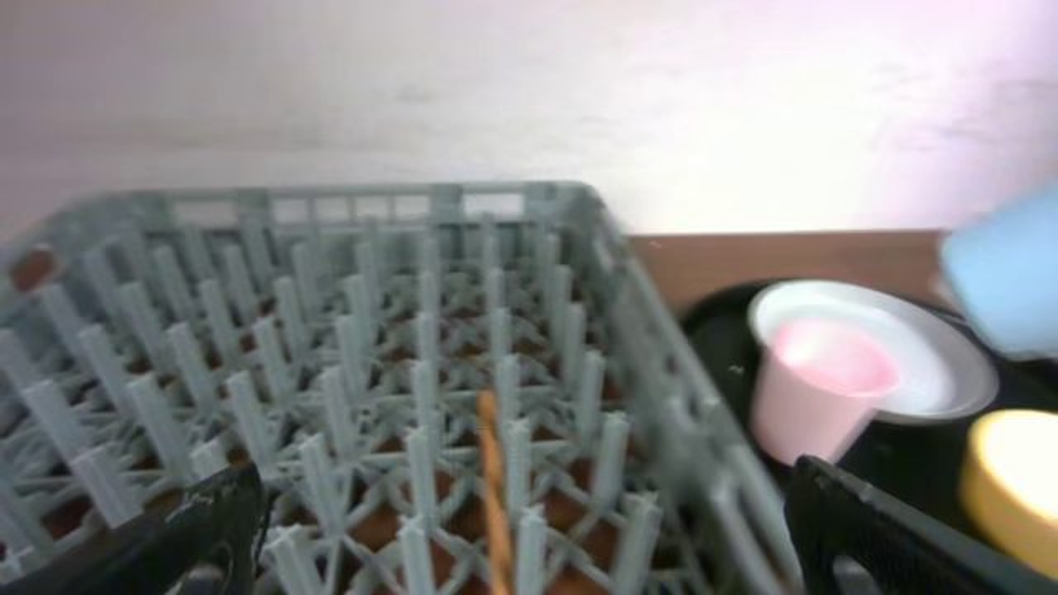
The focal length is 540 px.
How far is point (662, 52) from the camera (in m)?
0.566
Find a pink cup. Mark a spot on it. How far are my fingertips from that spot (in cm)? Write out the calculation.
Where the fingertips would meet: pixel (524, 488), depth ≈ 9.5 cm
Pink cup: pixel (802, 394), depth ≈ 33.5 cm
Forward = object depth − fingertip depth = 33.5 − 9.5 = 24.0 cm
Right of the fingertips ≈ 17.2 cm
Down from the fingertips ≈ 2.6 cm
Straight-line distance = √(forward² + right² + down²) = √(24.0² + 17.2² + 2.6²) = 29.6 cm
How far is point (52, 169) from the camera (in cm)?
56.5
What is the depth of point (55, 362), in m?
0.418
